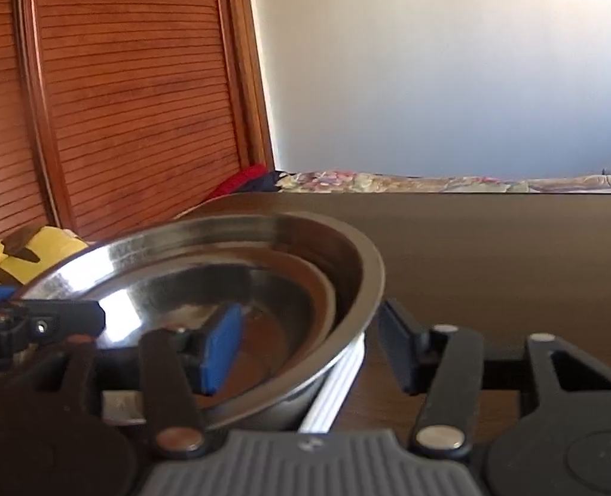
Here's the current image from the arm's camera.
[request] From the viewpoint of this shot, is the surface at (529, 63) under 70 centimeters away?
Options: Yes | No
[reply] No
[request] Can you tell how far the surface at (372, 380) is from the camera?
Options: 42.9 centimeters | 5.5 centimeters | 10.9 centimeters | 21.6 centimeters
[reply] 21.6 centimeters
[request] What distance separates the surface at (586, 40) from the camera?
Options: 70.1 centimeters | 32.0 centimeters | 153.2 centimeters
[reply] 153.2 centimeters
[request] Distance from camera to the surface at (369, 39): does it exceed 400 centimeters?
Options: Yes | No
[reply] No
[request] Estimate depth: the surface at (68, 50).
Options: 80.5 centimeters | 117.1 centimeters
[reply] 80.5 centimeters
